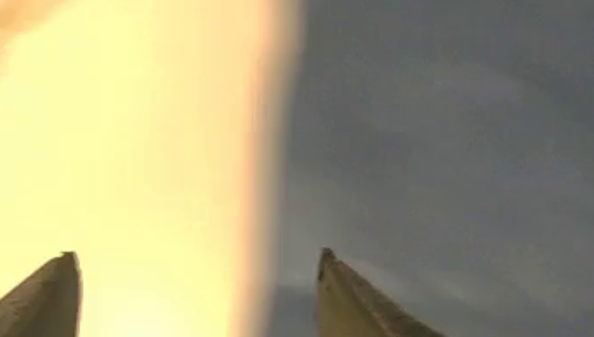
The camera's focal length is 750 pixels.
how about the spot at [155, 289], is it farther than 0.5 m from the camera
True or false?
false
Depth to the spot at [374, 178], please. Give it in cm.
roughly 31.3 cm
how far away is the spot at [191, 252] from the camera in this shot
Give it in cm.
roughly 32.9 cm
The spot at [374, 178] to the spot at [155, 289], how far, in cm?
roughly 10.9 cm
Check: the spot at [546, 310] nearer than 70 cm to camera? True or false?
true
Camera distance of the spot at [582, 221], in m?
roughly 0.294 m
